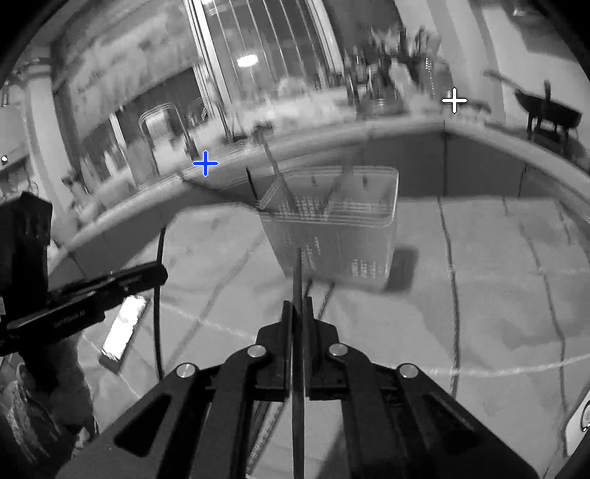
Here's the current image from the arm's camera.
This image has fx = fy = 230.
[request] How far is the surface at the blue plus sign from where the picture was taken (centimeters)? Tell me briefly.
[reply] Estimated at 73.6 centimeters.
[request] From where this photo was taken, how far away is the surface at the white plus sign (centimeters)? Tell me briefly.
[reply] Close to 68.4 centimeters.
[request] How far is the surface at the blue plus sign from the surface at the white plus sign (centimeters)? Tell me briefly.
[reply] Somewhere around 113.8 centimeters.
